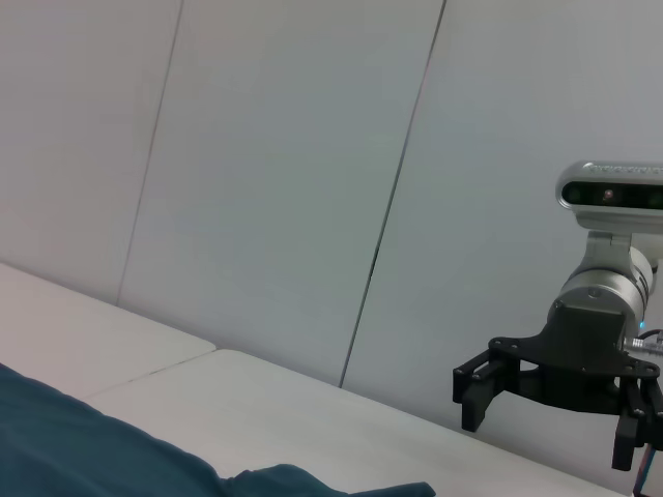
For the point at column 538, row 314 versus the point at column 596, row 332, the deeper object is the point at column 538, row 314.
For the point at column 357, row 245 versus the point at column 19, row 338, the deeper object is the point at column 357, row 245.
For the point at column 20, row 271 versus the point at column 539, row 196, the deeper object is the point at column 20, row 271.
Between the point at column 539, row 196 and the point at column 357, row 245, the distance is 25.0 centimeters.
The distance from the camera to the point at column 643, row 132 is 77.3 centimeters.
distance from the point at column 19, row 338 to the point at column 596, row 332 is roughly 64.5 centimeters
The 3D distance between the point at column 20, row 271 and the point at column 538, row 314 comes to 81.0 centimeters.
